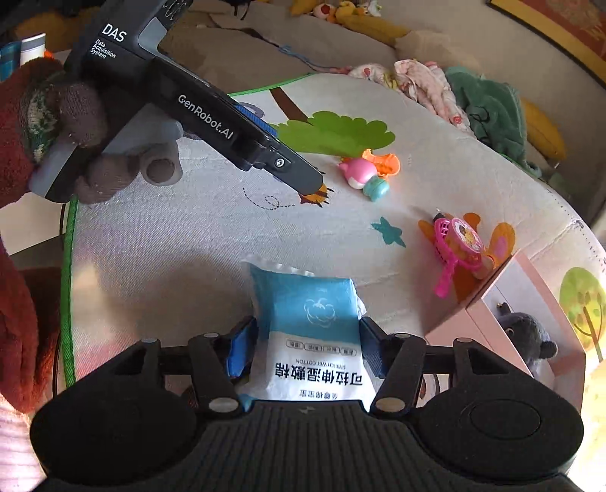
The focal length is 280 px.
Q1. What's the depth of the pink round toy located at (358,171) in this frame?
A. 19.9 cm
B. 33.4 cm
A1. B. 33.4 cm

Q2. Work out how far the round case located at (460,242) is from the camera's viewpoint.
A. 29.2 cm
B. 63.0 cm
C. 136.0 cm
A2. A. 29.2 cm

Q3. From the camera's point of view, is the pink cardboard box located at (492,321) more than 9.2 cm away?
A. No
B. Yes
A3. B. Yes

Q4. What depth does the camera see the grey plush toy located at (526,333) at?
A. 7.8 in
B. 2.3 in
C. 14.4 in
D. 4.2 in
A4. A. 7.8 in

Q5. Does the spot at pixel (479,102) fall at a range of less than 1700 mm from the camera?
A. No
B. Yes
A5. B. Yes

